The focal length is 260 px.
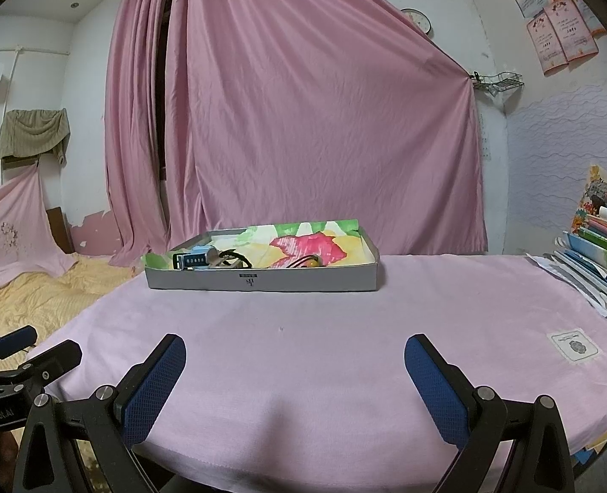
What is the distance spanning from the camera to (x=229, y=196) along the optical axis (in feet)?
3.791

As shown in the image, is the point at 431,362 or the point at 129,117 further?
the point at 129,117

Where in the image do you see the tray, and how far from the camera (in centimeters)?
(261, 281), 32.8 centimeters

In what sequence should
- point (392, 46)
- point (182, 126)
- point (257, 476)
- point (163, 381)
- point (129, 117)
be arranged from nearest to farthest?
point (163, 381) < point (257, 476) < point (392, 46) < point (182, 126) < point (129, 117)

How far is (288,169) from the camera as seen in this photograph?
1144mm

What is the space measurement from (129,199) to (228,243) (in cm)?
147.4

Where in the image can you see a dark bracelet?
(236, 259)

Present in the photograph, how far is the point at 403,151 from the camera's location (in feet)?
3.482

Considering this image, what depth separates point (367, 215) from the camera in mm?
1140

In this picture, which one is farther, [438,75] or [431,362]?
[438,75]

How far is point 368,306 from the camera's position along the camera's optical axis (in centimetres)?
28.8

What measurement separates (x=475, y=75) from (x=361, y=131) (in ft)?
2.344

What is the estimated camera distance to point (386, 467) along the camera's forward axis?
0.103 metres

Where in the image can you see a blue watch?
[193,259]

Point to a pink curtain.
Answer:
(312, 124)

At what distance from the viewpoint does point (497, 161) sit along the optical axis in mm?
1048

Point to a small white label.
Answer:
(574,345)

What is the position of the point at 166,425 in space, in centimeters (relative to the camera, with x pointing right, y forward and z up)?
(-9.4, 13.1, -12.3)

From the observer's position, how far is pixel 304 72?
1.055 m

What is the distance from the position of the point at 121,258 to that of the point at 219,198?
104.1cm

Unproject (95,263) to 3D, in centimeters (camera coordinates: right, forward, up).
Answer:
(-159.7, 154.0, -10.7)

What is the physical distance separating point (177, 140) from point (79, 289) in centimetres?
105.8
